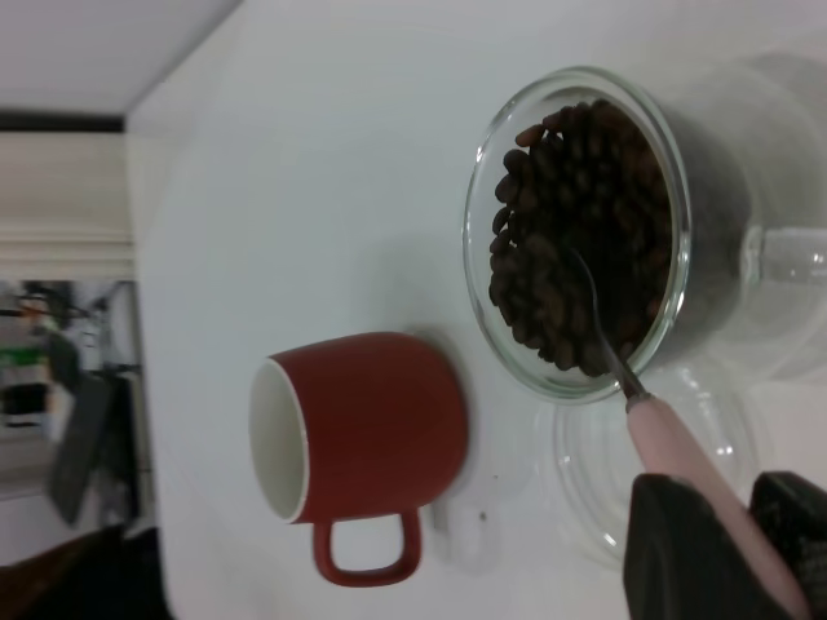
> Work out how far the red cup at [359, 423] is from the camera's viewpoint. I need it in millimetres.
About 348mm from the camera.
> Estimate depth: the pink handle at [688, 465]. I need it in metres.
About 0.13m.
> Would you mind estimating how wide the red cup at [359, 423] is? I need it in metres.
Just about 0.11m.
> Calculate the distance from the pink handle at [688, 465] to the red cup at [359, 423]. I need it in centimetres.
Best guess: 23cm.
